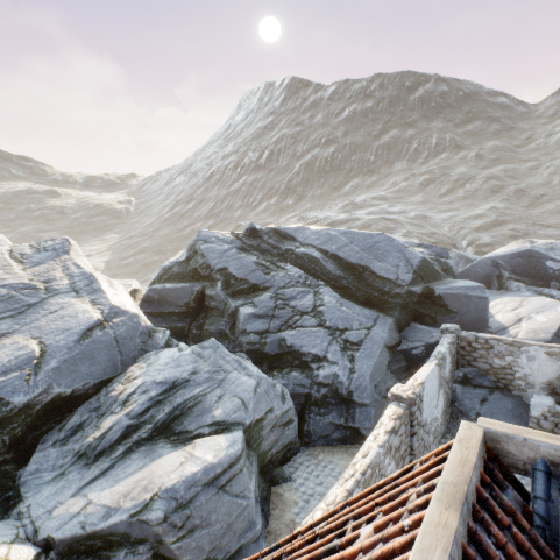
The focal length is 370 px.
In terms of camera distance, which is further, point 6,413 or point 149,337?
point 149,337

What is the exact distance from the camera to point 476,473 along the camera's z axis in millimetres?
2840

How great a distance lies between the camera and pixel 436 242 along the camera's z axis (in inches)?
1468

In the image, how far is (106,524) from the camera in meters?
8.10

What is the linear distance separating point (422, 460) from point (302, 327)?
11.2 meters

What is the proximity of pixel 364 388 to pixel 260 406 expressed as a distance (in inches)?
156

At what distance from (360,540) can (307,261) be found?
606 inches

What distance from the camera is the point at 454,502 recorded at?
2480 millimetres

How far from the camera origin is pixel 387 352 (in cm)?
1439

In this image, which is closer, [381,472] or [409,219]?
[381,472]

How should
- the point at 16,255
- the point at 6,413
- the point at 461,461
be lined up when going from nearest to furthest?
1. the point at 461,461
2. the point at 6,413
3. the point at 16,255

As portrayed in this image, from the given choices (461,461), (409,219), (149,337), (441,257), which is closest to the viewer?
(461,461)

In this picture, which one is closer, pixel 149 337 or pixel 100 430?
pixel 100 430

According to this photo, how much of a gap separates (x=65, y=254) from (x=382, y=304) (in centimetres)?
1428

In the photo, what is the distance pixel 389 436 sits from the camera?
841 centimetres

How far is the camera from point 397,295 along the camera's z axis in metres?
16.7

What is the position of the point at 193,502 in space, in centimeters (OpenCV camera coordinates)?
(-187, 489, 860)

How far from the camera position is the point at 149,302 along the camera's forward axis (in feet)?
60.1

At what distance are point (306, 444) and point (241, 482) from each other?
4332mm

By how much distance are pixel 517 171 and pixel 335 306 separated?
203 feet

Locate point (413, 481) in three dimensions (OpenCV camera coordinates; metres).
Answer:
(1.17, 1.74, 3.25)

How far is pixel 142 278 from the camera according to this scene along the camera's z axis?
73.2 m

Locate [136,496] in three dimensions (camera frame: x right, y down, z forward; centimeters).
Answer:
(-308, 470, 855)
